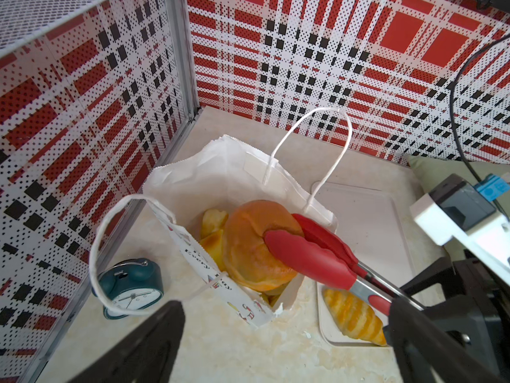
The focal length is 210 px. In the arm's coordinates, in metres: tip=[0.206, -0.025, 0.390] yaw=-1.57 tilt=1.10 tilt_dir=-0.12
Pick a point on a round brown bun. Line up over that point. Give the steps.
Round brown bun: at (254, 269)
Where the gripper would land: (237, 343)
Offset right in the image ≈ -0.004 m
Offset up in the image ≈ 0.048 m
Image right, in the arm's axes = (cos(yaw), sin(yaw)) = (cos(-1.57), sin(-1.57)) = (0.001, -1.000)
Image up, in the arm's axes = (-sin(yaw), cos(yaw)) = (1.000, 0.001)
Move = offset right * image right + offset up * image up = -0.004 * (0.001, -1.000) + 0.048 * (1.000, 0.001) = (0.048, 0.004) m
New position = tip + move = (0.206, -0.025) + (0.048, 0.004) = (0.254, -0.021) m
Distance to move = sqrt(0.048^2 + 0.004^2) = 0.048 m
Lined up to begin with (within 0.02 m)? 0.048 >= 0.02, so no
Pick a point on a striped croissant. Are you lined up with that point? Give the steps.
Striped croissant: at (359, 323)
Where the gripper would land: (237, 343)
Offset right in the image ≈ 0.227 m
Offset up in the image ≈ 0.029 m
Image right, in the arm's axes = (cos(yaw), sin(yaw)) = (cos(-1.57), sin(-1.57)) = (0.001, -1.000)
Image up, in the arm's axes = (-sin(yaw), cos(yaw)) = (1.000, 0.001)
Move = offset right * image right + offset up * image up = 0.227 * (0.001, -1.000) + 0.029 * (1.000, 0.001) = (0.029, -0.227) m
New position = tip + move = (0.206, -0.025) + (0.029, -0.227) = (0.235, -0.252) m
Distance to move = sqrt(0.029^2 + (-0.227)^2) = 0.229 m
Lined up (within 0.02 m)? 0.229 >= 0.02, so no
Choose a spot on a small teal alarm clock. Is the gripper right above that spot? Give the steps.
Small teal alarm clock: at (131, 282)
Where the gripper would land: (237, 343)
Offset right in the image ≈ -0.182 m
Offset up in the image ≈ 0.072 m
Image right, in the arm's axes = (cos(yaw), sin(yaw)) = (cos(-1.57), sin(-1.57)) = (0.001, -1.000)
Image up, in the arm's axes = (-sin(yaw), cos(yaw)) = (1.000, 0.001)
Move = offset right * image right + offset up * image up = -0.182 * (0.001, -1.000) + 0.072 * (1.000, 0.001) = (0.072, 0.182) m
New position = tip + move = (0.206, -0.025) + (0.072, 0.182) = (0.278, 0.157) m
Distance to move = sqrt(0.072^2 + 0.182^2) = 0.196 m
Lined up (within 0.02 m)? 0.196 >= 0.02, so no
